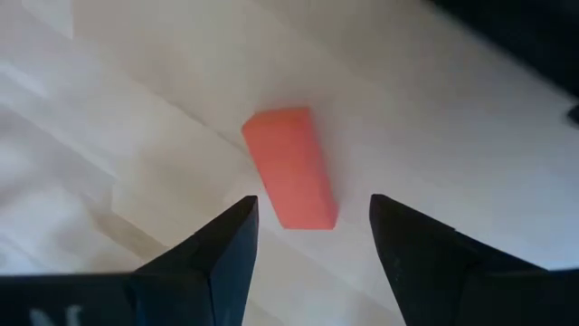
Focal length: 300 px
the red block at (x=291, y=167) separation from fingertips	3.1 cm.
